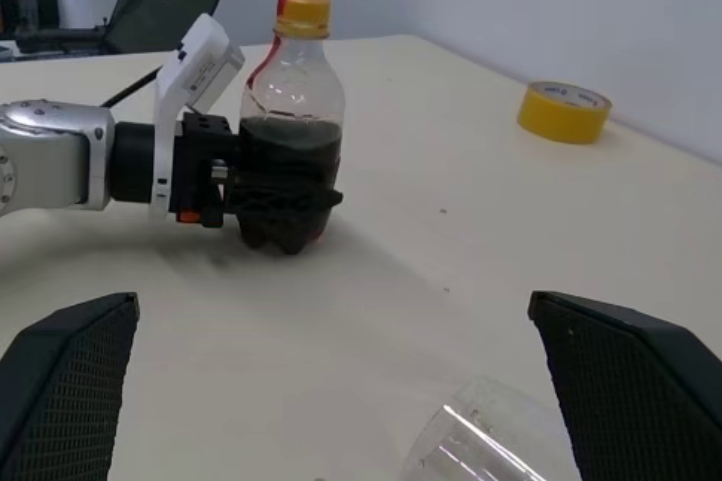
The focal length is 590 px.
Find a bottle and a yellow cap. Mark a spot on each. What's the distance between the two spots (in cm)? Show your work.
Bottle: at (294, 99), depth ≈ 34.3 cm
Yellow cap: at (301, 15), depth ≈ 32.7 cm
Gap across the image ≈ 4.3 cm
Depth gap = 34.3 - 32.7 = 1.6 cm
Straight-line distance = √(gap across the image² + depth gap²) = √(4.3² + 1.6²) = 4.6 cm
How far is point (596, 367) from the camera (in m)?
0.084
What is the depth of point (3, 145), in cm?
29.6
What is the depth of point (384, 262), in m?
0.391
